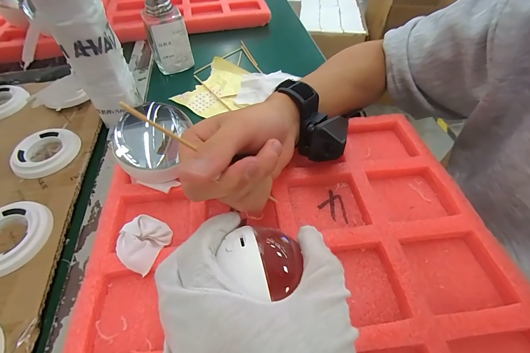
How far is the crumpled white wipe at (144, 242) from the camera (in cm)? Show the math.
Edge pixels: (158, 219), (124, 266)
Actual size ≈ 4.9 cm
Size in the image = √((158 - 124)² + (266 - 219)²) = 58 px
Focal length ≈ 260 px
Depth = focal length × actual size / size in the image = 260 × 4.9 / 58 = 22.0 cm
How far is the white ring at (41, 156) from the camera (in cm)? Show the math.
Edge pixels: (10, 166), (80, 139)
Actual size ≈ 8.9 cm
Size in the image = √((80 - 10)² + (166 - 139)²) = 75 px
Depth = focal length × actual size / size in the image = 260 × 8.9 / 75 = 30.9 cm
